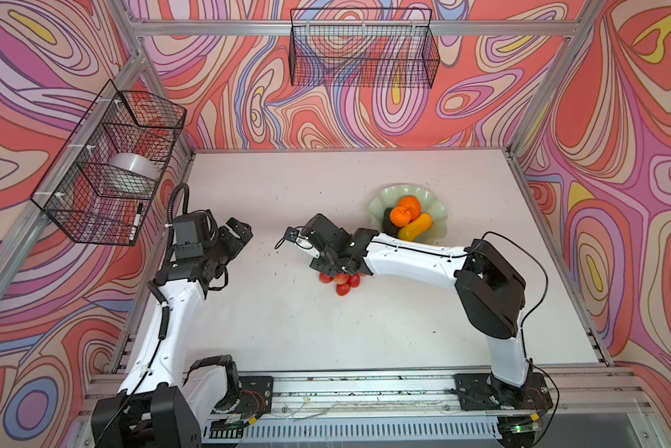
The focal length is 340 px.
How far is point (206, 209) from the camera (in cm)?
73.9
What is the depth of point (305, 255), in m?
0.79
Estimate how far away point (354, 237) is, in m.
0.67
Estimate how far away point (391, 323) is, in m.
0.85
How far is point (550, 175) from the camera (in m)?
1.08
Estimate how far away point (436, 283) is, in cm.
55.1
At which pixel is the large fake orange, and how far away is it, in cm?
(412, 203), 102.5 cm
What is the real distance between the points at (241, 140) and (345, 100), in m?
0.41
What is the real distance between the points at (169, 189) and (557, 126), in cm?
127.0
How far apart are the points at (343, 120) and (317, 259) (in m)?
0.57
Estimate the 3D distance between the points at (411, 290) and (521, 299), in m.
0.41
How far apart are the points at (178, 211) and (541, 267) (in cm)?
98.0
